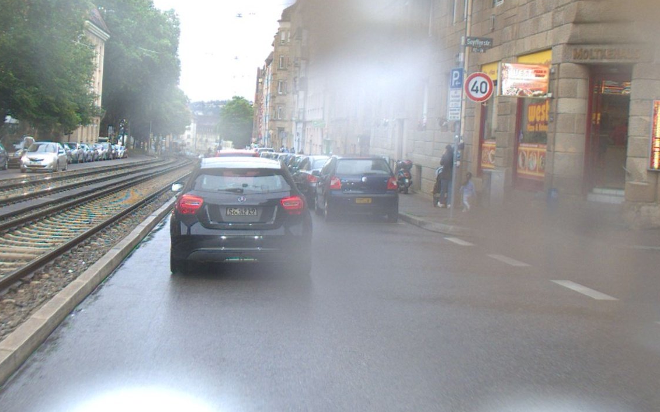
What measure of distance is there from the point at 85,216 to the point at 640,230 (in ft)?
38.7

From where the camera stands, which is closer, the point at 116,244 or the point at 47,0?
the point at 116,244

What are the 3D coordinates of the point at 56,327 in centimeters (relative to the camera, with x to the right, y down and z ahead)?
(-227, 97, 775)

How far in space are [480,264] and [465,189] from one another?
34.4ft

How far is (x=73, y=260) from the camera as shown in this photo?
12.5 meters

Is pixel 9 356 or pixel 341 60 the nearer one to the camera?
pixel 9 356

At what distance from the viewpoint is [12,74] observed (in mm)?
57425

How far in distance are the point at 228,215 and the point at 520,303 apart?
11.3ft

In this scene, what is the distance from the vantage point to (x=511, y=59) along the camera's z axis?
23.8 m

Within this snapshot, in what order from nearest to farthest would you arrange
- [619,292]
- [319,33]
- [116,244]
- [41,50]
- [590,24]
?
[619,292] → [116,244] → [590,24] → [41,50] → [319,33]

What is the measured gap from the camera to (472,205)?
76.2 feet

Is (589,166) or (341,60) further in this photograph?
(341,60)

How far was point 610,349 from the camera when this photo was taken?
772 cm

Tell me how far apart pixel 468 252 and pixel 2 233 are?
300 inches

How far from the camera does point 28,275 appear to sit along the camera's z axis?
1073cm

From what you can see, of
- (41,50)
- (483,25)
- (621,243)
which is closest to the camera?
(621,243)

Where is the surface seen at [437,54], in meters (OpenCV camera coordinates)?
(3.65, -4.91, 32.18)

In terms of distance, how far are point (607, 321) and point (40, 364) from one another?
5182 millimetres

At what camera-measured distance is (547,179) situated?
20.9 metres

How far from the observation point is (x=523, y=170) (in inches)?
917

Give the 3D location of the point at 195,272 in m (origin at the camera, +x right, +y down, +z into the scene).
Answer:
(-1.57, 0.74, 10.99)

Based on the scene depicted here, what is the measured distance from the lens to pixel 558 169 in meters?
20.1

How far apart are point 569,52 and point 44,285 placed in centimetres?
1306
